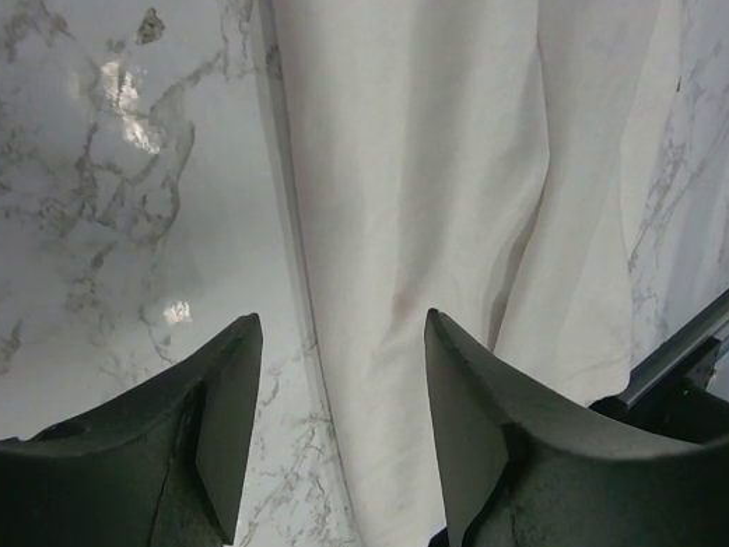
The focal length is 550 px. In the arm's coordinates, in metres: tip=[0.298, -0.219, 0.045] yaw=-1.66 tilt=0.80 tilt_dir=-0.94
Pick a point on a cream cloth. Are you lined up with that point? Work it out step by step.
Cream cloth: pixel (451, 129)
Going straight down, the gripper lands at: (271, 280)
Error right in the picture: about 0.079 m
Error up in the picture: about 0.039 m
Picture right, in the arm's axes = (cos(yaw), sin(yaw)) = (cos(-1.66), sin(-1.66)) = (-0.089, -0.996)
Picture up, in the arm's axes = (-sin(yaw), cos(yaw)) = (0.996, -0.089)
Move = error right * picture right + error up * picture up = 0.079 * (-0.089, -0.996) + 0.039 * (0.996, -0.089) = (0.032, -0.082) m
Goal = tip + move = (0.298, -0.219) + (0.032, -0.082) = (0.330, -0.301) m
Length of the move = sqrt(0.032^2 + (-0.082)^2) = 0.088 m
Lined up (within 0.02 m)? 0.088 >= 0.02, so no
